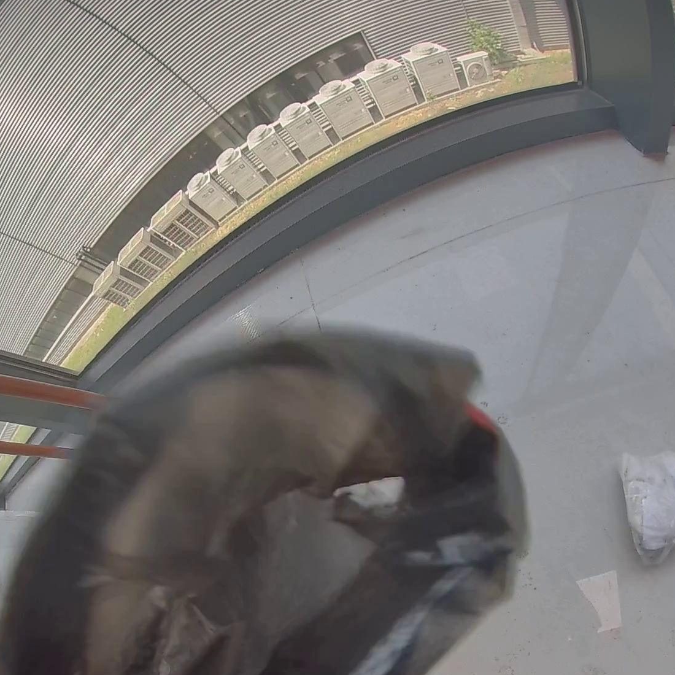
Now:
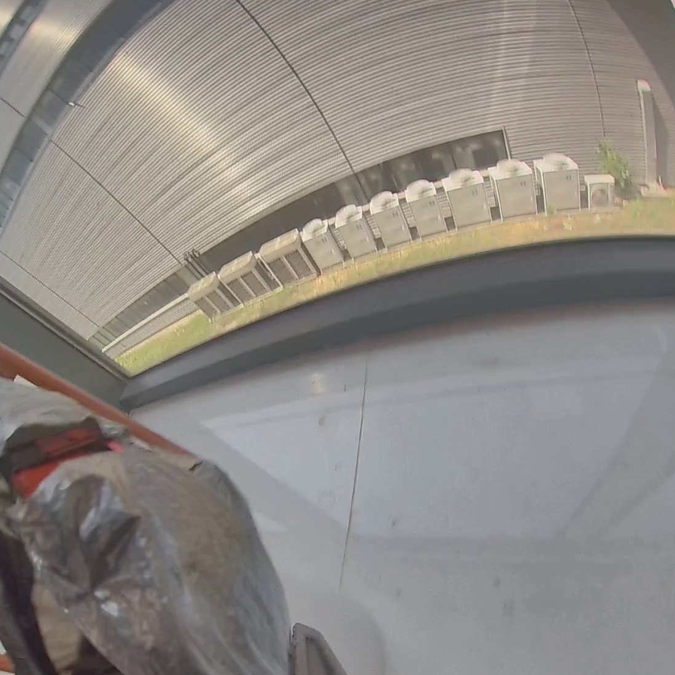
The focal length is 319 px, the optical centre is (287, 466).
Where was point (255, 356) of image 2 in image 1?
[195, 303]
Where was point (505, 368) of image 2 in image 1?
[429, 234]
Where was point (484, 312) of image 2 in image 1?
[394, 193]
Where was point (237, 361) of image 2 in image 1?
[179, 314]
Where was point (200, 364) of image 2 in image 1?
[144, 332]
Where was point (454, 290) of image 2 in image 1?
[361, 181]
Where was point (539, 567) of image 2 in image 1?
[516, 383]
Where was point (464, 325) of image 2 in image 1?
[380, 210]
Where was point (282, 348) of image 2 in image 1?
[219, 286]
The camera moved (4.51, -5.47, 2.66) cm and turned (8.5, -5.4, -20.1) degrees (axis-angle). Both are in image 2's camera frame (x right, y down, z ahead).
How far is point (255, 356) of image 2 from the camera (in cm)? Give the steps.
Same point in image 1: (195, 303)
Lens distortion: too large to triangulate
Estimated depth: about 63.5 cm
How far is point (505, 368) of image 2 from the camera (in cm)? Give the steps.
Same point in image 1: (429, 234)
Lens distortion: too large to triangulate
Estimated depth: about 37.6 cm
